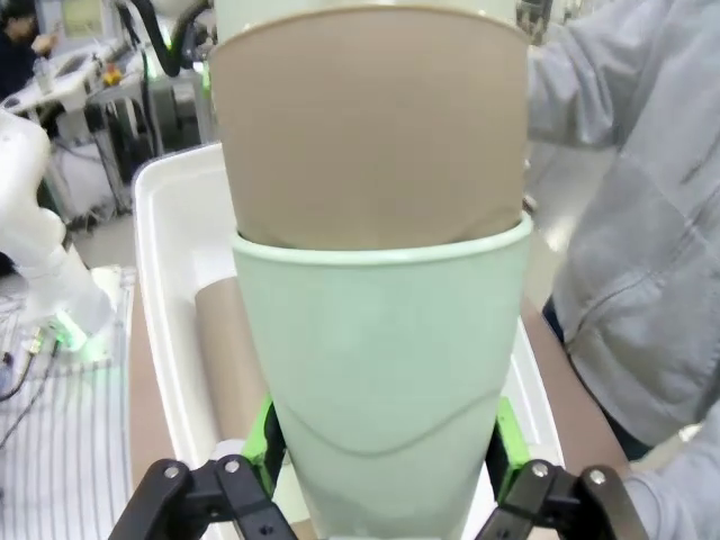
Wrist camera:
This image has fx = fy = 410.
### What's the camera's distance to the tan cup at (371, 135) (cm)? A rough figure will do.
Somewhere near 6 cm.

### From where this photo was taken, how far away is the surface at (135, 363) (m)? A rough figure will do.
I'd estimate 0.49 m.

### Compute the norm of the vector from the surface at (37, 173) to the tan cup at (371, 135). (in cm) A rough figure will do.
They're about 65 cm apart.

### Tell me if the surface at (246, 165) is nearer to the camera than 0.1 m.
yes

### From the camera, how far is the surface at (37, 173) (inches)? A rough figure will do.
The depth is 18 in.

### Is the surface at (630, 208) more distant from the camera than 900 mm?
no

